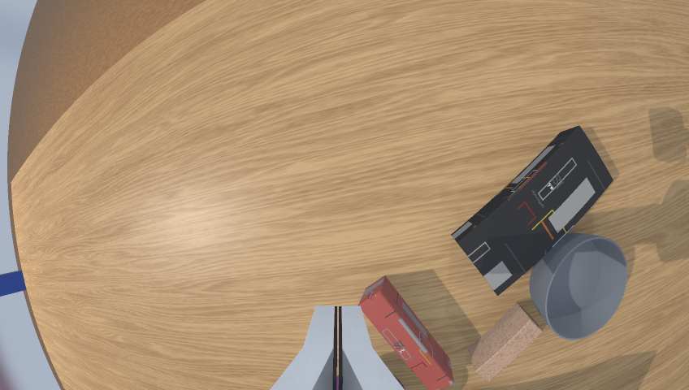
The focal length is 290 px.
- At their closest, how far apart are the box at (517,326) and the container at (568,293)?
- 0.2 inches
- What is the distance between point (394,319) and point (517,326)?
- 3.6 inches
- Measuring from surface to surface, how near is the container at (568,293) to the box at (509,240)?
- 0.3 inches
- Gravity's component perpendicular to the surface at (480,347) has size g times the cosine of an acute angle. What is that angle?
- 90 deg
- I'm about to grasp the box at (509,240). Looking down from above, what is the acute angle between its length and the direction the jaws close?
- 41 deg
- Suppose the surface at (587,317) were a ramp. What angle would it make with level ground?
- 85 deg
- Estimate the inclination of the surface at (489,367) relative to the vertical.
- 89 deg
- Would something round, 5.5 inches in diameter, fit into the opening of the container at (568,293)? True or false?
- false
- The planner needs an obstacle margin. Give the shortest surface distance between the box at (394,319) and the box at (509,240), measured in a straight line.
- 2.2 inches
